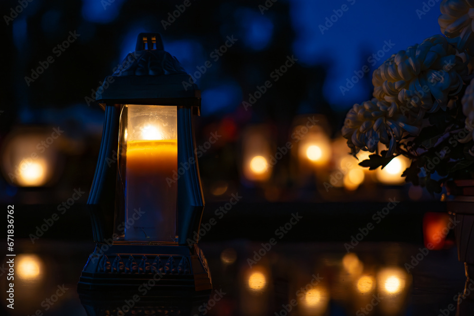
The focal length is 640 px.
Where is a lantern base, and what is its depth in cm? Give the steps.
Position in the image: (146, 268)
Endpoints: (83, 269), (208, 269)
Span in the image = 208 − 83 = 125 px
Real span ≈ 12.3 cm
Depth = focal length × real span / span in the image = 640 × 12.3 / 125 = 63.0 cm
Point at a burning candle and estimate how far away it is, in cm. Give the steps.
Position in the image: (150, 174)
Endpoints: (150, 106), (150, 240)
Span in the image = 240 − 106 = 134 px
Real span ≈ 13.9 cm
Depth = focal length × real span / span in the image = 640 × 13.9 / 134 = 66.4 cm
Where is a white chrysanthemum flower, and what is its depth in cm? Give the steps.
Position in the image: (421, 77)
Endpoints: (375, 96), (468, 58)
Span in the image = √((468 − 375)² + (96 − 58)²) = 100 px
Real span ≈ 9.6 cm
Depth = focal length × real span / span in the image = 640 × 9.6 / 100 = 61.4 cm
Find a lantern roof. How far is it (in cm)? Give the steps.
Position in the image: (150, 78)
Endpoints: (107, 76), (197, 86)
Span in the image = √((197 − 107)² + (86 − 76)²) = 91 px
Real span ≈ 9.3 cm
Depth = focal length × real span / span in the image = 640 × 9.3 / 91 = 65.4 cm
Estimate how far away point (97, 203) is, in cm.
64.1
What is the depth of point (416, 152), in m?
0.676
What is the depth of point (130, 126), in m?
0.695
